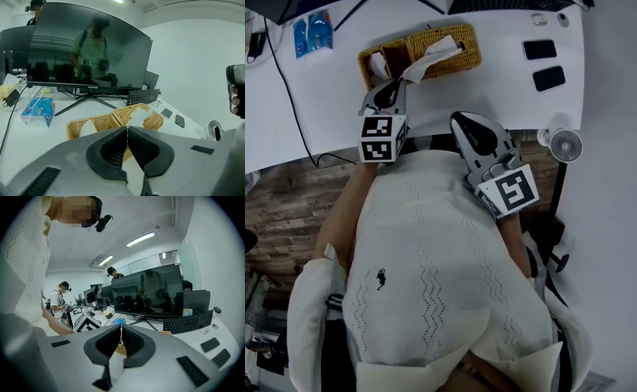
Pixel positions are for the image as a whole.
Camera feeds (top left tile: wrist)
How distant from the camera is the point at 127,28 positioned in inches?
10.36

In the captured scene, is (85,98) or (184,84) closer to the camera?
(85,98)

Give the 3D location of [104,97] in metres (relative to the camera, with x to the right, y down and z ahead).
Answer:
(-0.125, -0.001, 0.491)

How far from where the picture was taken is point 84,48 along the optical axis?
0.755 ft

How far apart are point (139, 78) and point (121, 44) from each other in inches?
8.98

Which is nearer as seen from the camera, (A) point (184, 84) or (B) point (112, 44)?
(B) point (112, 44)

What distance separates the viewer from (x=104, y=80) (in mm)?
331

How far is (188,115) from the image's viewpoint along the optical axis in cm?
93.9

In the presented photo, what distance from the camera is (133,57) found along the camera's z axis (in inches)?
13.84

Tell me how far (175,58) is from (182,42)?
16.66 inches

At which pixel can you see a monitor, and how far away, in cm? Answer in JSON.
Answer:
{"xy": [85, 51], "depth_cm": 23.9}

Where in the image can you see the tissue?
(136, 115)

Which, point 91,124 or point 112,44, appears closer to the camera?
point 91,124

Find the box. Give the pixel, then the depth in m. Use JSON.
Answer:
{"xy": [110, 121], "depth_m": 0.234}

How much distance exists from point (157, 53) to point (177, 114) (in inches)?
63.82

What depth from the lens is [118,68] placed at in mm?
341

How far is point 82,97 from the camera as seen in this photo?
40.0 centimetres

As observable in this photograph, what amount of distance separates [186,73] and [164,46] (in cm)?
86.9

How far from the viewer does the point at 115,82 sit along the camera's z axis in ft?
1.20

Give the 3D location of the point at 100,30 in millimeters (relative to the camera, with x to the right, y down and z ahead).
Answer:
(-99, -286, 220)
